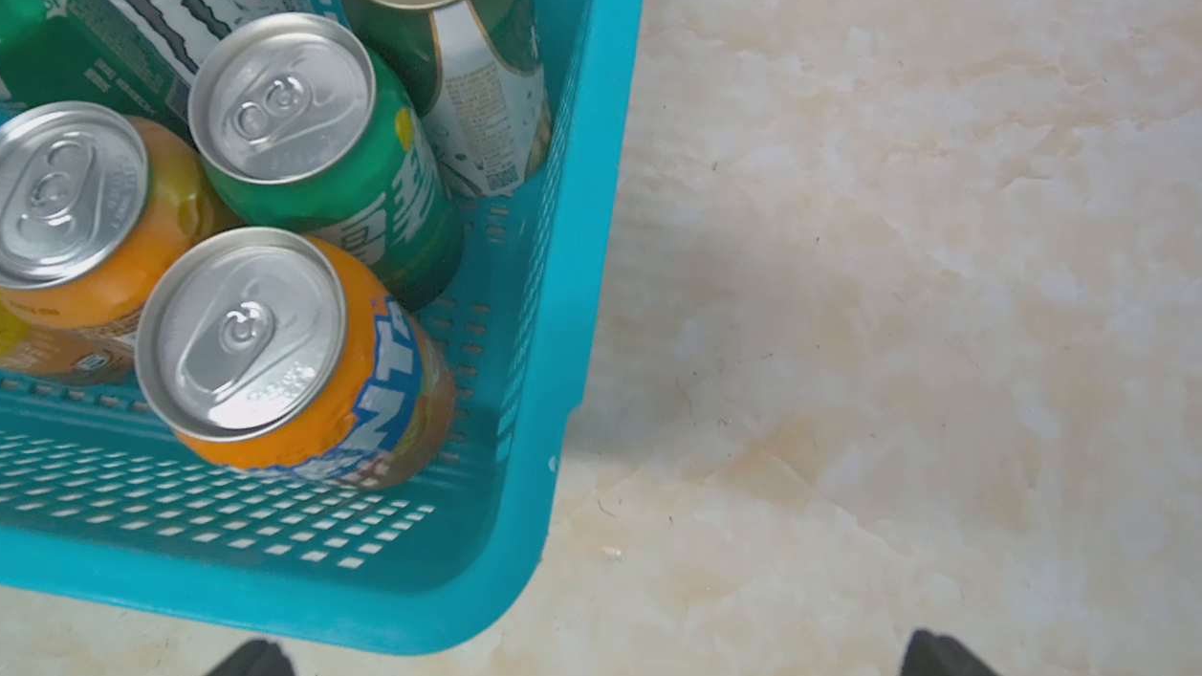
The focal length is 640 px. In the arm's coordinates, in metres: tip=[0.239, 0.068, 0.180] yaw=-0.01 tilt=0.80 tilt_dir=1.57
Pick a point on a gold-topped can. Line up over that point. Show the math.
Gold-topped can: pixel (437, 1)
Where the gripper would land: (608, 568)
Gap right in the picture ≈ -0.053 m
Gap up in the picture ≈ 0.156 m
Picture right, in the arm's axes = (cos(yaw), sin(yaw)) = (cos(-0.01), sin(-0.01)) = (1.000, -0.010)
Picture up, in the arm's axes = (-sin(yaw), cos(yaw)) = (0.010, 1.000)
Move = gap right × picture right + gap up × picture up = -0.053 × (1.000, -0.010) + 0.156 × (0.010, 1.000) = (-0.051, 0.157) m
Target = tip + move = (0.239, 0.068) + (-0.051, 0.157) = (0.188, 0.225) m
Length of the move = √((-0.051)² + 0.157²) = 0.165 m
Lined up to begin with (within 0.02 m)? 0.165 ≥ 0.02, so no
